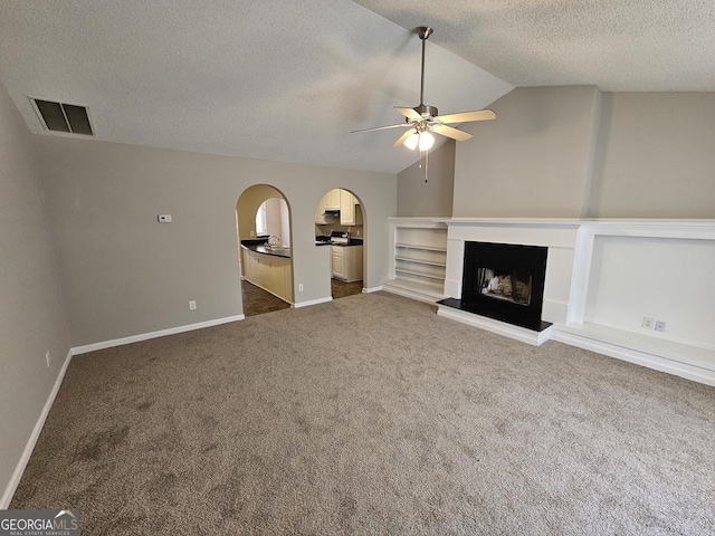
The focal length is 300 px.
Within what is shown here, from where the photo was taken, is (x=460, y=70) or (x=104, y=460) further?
(x=460, y=70)

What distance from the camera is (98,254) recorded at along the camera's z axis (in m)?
3.26

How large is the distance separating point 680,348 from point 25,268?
5638 mm

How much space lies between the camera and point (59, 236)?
120 inches

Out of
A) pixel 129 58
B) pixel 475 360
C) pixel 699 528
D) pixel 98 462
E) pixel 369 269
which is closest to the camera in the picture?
pixel 699 528

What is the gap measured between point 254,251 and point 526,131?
16.1ft

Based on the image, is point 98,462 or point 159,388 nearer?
point 98,462

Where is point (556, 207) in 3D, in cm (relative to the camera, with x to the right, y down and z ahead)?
(238, -73, 357)

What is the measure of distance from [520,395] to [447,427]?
2.63 ft

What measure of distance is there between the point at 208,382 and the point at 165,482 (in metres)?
1.07

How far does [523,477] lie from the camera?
66.6 inches

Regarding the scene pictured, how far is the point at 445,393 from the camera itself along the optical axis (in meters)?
2.49

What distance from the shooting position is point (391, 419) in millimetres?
2176

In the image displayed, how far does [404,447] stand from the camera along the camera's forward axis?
1.91 metres

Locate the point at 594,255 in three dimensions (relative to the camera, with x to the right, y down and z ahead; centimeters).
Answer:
(277, -15, 349)

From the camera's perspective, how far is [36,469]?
1.74 meters

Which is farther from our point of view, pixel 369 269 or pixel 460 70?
pixel 369 269

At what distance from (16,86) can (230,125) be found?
5.18ft

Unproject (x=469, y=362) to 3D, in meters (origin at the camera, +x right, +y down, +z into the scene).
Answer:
(1.14, 0.95, 3.03)

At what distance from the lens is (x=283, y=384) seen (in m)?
2.64

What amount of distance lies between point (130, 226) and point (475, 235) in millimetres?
4340

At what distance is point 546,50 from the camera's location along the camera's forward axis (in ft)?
8.54

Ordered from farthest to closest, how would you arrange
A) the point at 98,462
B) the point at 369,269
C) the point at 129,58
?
the point at 369,269 > the point at 129,58 > the point at 98,462
